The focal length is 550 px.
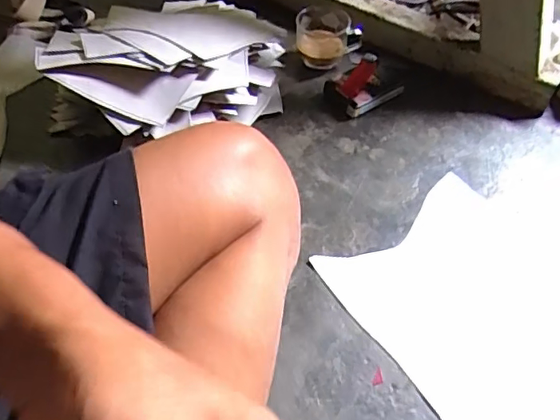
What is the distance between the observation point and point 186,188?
1.309ft

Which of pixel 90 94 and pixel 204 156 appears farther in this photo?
pixel 90 94

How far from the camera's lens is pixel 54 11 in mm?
811

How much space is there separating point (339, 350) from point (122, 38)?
41.8 centimetres

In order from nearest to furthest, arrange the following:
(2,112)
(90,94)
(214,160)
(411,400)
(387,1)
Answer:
(214,160)
(411,400)
(90,94)
(2,112)
(387,1)

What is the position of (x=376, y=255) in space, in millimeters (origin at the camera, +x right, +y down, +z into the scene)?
(102, 48, 581)

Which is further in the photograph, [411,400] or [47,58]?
[47,58]

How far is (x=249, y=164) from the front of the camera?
1.417 ft

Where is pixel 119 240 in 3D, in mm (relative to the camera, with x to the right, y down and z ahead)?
(-110, 21, 376)

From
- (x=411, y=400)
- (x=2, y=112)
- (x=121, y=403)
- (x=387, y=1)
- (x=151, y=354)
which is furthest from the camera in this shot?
(x=387, y=1)

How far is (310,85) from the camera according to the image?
29.76 inches

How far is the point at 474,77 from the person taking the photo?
742 millimetres

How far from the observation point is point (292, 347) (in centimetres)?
52.0

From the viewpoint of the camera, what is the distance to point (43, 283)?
22.2cm

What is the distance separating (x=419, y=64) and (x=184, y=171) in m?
0.482

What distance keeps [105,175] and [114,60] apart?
0.253 meters

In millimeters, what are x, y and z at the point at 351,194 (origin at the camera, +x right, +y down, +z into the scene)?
(82, -18, 630)

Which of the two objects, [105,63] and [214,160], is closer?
[214,160]

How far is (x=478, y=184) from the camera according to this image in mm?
659

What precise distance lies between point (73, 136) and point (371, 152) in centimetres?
36.7

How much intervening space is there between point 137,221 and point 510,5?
0.538m

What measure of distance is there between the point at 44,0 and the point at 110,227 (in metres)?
0.622

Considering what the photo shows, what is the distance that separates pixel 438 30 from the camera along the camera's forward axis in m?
0.761
